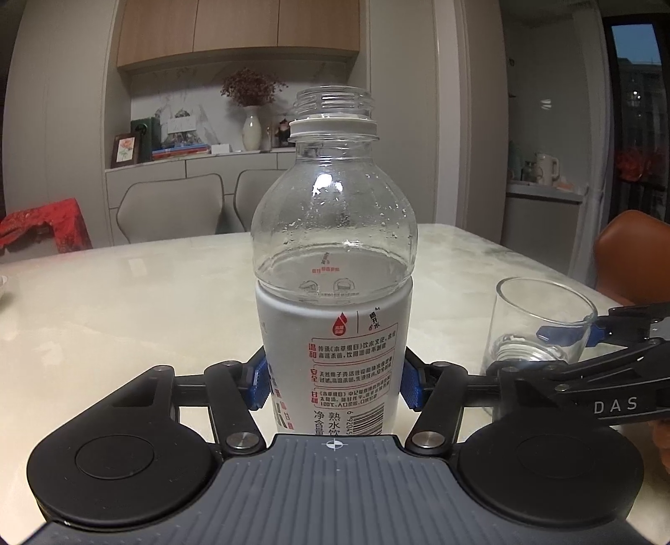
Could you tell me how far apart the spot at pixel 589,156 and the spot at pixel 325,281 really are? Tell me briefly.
Best guess: 240 cm.
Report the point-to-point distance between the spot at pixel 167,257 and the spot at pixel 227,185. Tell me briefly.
Roughly 85 cm.
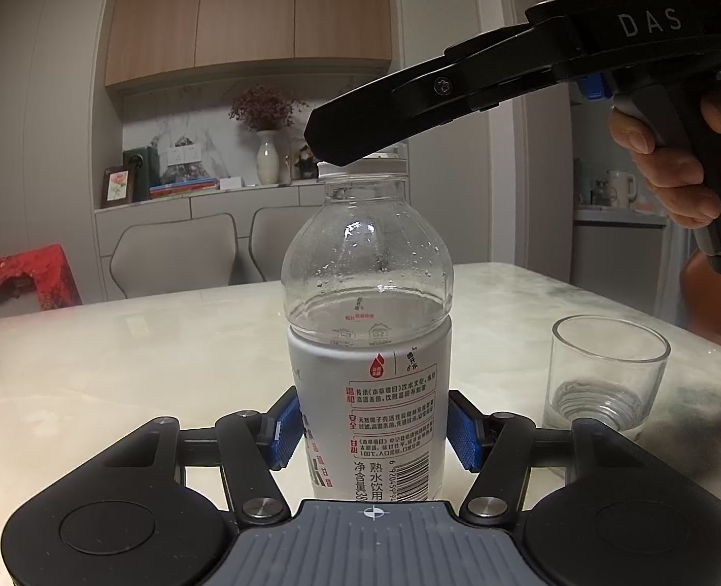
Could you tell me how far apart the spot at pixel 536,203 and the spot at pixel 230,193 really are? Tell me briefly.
Best guess: 115 cm.
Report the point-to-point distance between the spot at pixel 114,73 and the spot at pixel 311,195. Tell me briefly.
Roughly 104 cm.
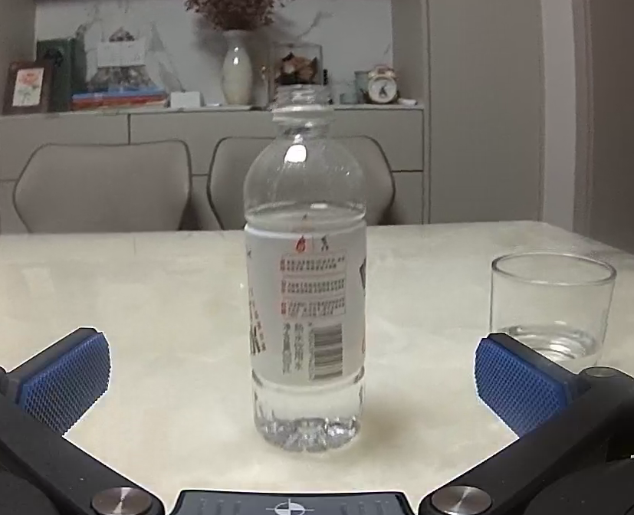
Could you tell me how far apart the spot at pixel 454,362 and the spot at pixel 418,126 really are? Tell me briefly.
Best guess: 130 cm.
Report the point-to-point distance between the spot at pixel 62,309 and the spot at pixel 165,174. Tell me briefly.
Roughly 88 cm.
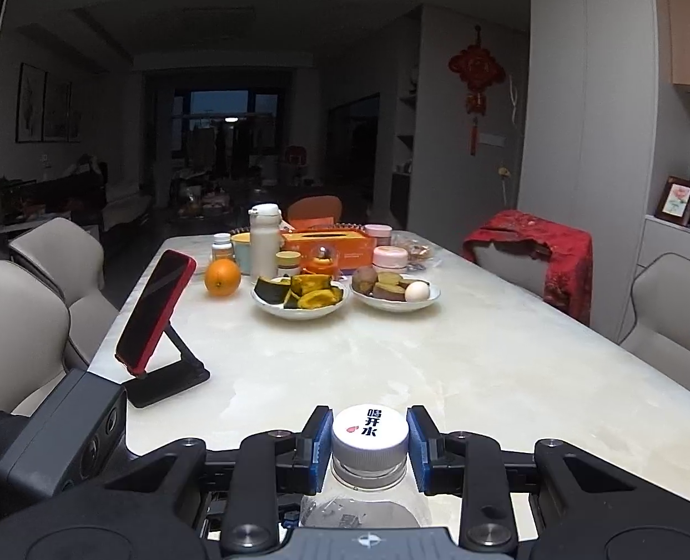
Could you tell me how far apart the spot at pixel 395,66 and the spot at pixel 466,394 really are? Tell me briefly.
Best guess: 341 cm.
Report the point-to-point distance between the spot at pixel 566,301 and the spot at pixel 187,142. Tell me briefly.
Roughly 531 cm.
